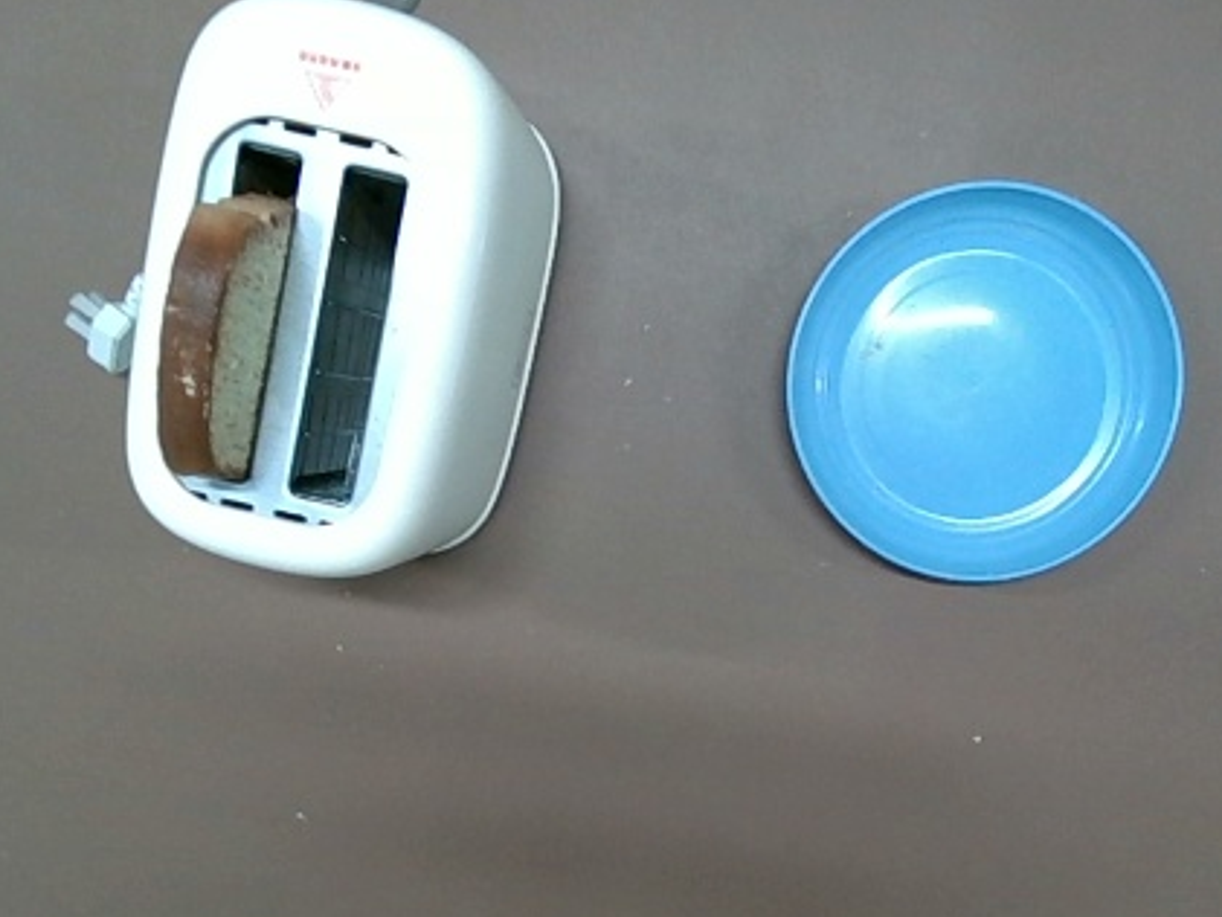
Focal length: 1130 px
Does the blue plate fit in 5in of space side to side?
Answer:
no
